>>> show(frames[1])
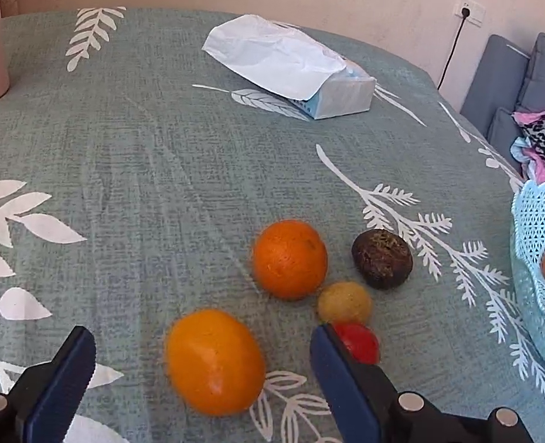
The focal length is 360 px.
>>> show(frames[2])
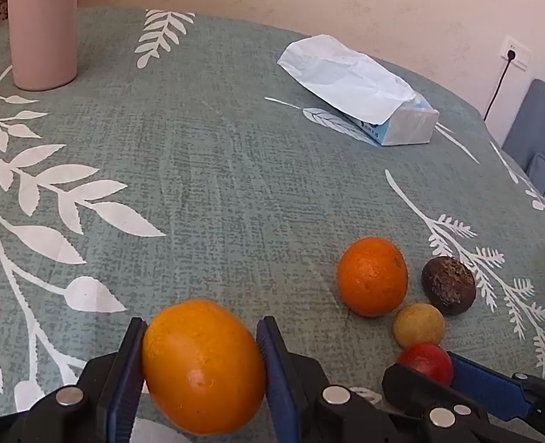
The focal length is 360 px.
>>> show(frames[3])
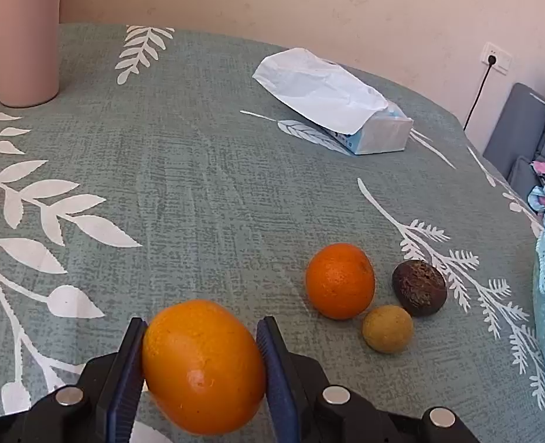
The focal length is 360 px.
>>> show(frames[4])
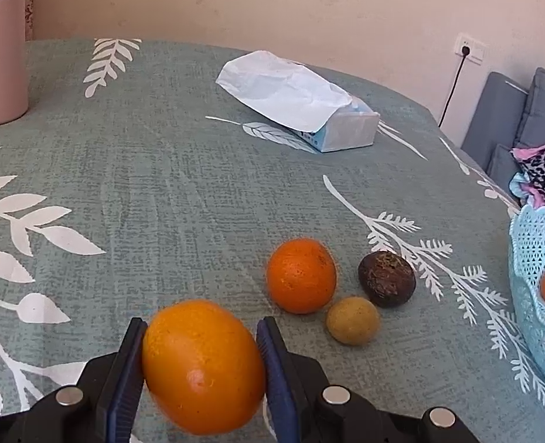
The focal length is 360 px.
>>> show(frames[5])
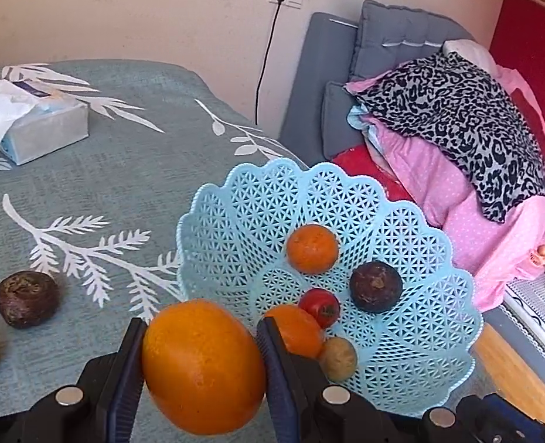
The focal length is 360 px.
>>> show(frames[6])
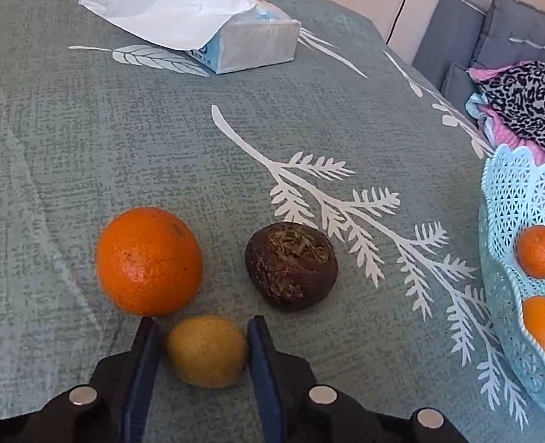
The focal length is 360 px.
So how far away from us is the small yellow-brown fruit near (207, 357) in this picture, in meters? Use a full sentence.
From the lens, the small yellow-brown fruit near (207, 357) is about 0.104 m away.
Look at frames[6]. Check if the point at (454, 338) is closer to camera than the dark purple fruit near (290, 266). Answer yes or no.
no
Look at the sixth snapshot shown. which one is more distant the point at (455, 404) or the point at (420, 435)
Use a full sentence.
Out of the point at (455, 404) and the point at (420, 435), the one further from the camera is the point at (455, 404).
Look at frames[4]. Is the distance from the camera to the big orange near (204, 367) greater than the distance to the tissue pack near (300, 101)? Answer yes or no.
no
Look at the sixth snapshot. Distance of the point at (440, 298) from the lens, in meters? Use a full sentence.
Looking through the camera, the point at (440, 298) is about 0.181 m away.
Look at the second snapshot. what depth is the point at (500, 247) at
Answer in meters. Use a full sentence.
Relative to the camera, the point at (500, 247) sits at a depth of 0.274 m.
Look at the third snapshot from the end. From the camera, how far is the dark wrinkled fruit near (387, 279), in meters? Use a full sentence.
The picture puts the dark wrinkled fruit near (387, 279) at a depth of 0.206 m.
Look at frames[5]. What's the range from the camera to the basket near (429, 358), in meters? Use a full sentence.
The camera sees the basket near (429, 358) at a depth of 0.216 m.
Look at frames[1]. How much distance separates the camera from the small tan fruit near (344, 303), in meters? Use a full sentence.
The camera is separated from the small tan fruit near (344, 303) by 0.168 m.
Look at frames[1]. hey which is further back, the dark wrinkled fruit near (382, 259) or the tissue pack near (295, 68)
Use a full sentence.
Depth comparison of the dark wrinkled fruit near (382, 259) and the tissue pack near (295, 68): the farther is the tissue pack.
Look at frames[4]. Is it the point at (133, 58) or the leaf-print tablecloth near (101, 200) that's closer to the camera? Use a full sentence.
In the comparison between the point at (133, 58) and the leaf-print tablecloth near (101, 200), the closer to the camera is the leaf-print tablecloth near (101, 200).
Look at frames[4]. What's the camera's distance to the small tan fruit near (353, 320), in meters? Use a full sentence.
The camera sees the small tan fruit near (353, 320) at a depth of 0.174 m.
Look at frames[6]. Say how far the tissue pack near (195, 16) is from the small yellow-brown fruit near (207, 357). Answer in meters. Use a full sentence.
Measured point to point, the tissue pack near (195, 16) and the small yellow-brown fruit near (207, 357) are 0.209 m apart.
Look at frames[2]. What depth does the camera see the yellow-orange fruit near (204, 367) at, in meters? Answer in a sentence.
The distance from the camera to the yellow-orange fruit near (204, 367) comes out to 0.090 m.
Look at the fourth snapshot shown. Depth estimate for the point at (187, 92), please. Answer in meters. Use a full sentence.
Relative to the camera, the point at (187, 92) sits at a depth of 0.380 m.
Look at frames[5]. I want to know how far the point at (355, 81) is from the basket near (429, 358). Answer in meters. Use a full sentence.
In the real scene, the point at (355, 81) and the basket near (429, 358) are separated by 1.445 m, point to point.
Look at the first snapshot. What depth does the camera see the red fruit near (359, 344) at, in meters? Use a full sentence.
Along the camera's viewing axis, the red fruit near (359, 344) is 0.151 m out.
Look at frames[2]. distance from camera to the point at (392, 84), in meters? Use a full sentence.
The estimated depth of the point at (392, 84) from the camera is 0.300 m.
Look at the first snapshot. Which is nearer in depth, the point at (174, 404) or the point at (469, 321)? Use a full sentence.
When the point at (174, 404) and the point at (469, 321) are compared by distance to the camera, the closer is the point at (174, 404).
